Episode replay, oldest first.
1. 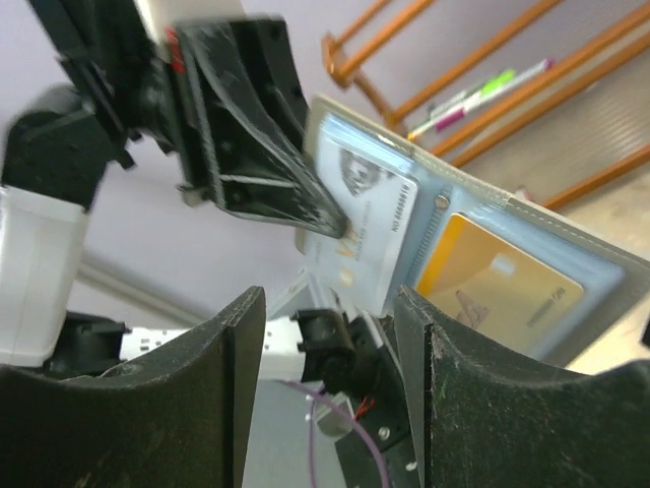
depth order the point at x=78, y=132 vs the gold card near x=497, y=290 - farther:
The point at x=78, y=132.
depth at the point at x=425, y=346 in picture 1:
0.097 meters.
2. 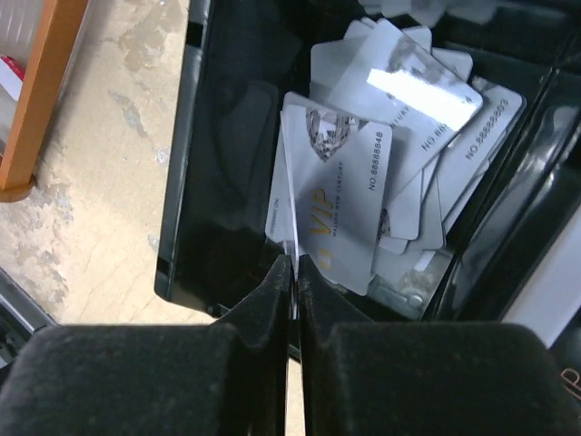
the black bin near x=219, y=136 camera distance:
0.136 meters.
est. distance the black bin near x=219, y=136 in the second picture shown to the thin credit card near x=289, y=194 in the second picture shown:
0.054 meters.
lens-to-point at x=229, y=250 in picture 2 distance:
0.177 meters.
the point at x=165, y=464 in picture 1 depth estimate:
0.065 meters.
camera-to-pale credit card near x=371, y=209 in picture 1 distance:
0.188 meters.
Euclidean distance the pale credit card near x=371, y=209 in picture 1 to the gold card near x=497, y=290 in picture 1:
0.066 meters.
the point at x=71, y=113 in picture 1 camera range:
0.257 meters.
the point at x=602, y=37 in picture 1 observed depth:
0.388 meters.
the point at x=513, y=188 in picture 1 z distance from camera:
0.564 meters.
